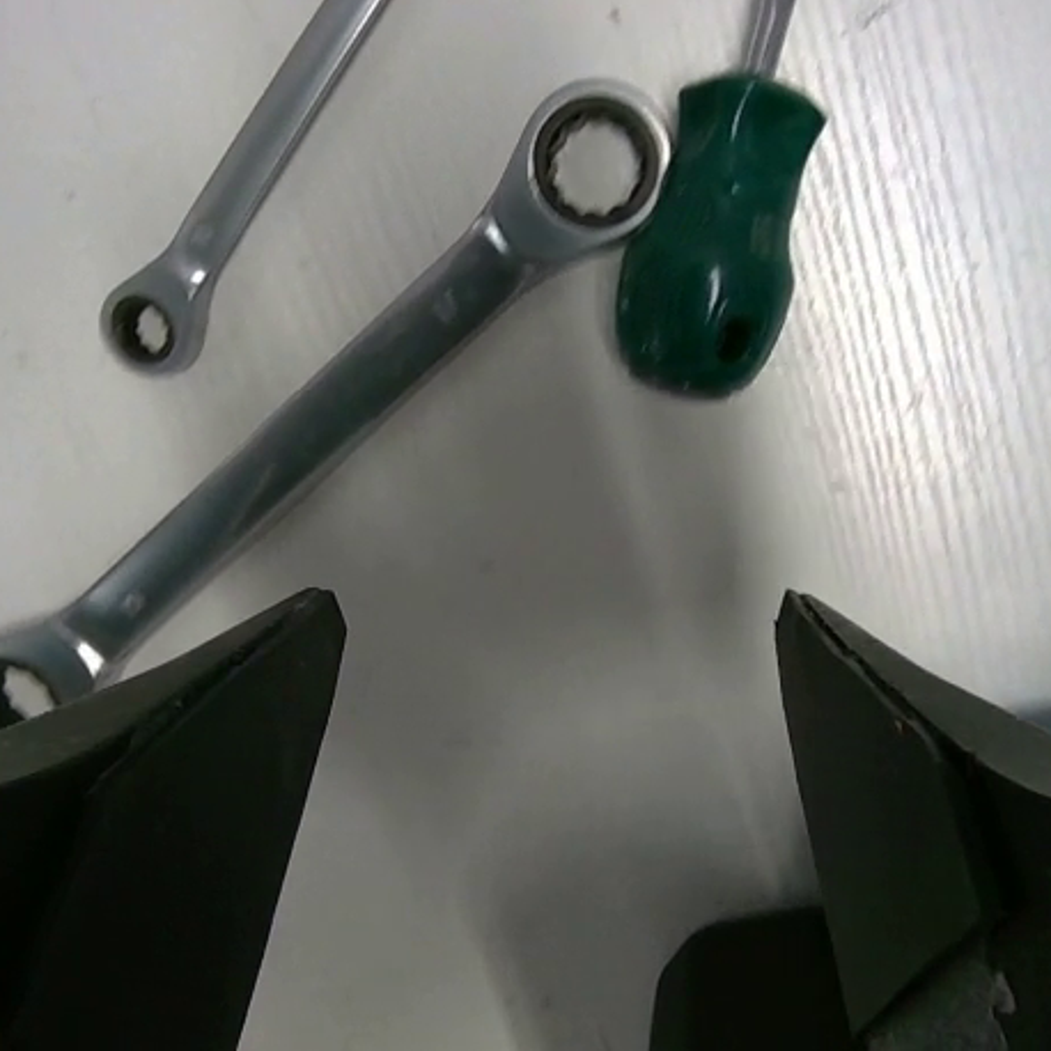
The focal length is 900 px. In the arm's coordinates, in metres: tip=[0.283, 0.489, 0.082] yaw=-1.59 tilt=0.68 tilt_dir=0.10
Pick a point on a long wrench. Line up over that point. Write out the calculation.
Long wrench: pixel (322, 421)
Where the gripper would land: (595, 527)
Offset right in the picture ≈ -0.063 m
Offset up in the picture ≈ 0.025 m
Picture right, in the arm's axes = (cos(yaw), sin(yaw)) = (cos(-1.59), sin(-1.59)) = (-0.019, -1.000)
Picture up, in the arm's axes = (-sin(yaw), cos(yaw)) = (1.000, -0.019)
Move = offset right · picture right + offset up · picture up = -0.063 · (-0.019, -1.000) + 0.025 · (1.000, -0.019) = (0.026, 0.063) m
New position = tip + move = (0.283, 0.489) + (0.026, 0.063) = (0.309, 0.552) m
Length of the move = √(0.026² + 0.063²) = 0.068 m
Lined up before moving (within 0.02 m)? 0.068 ≥ 0.02, so no
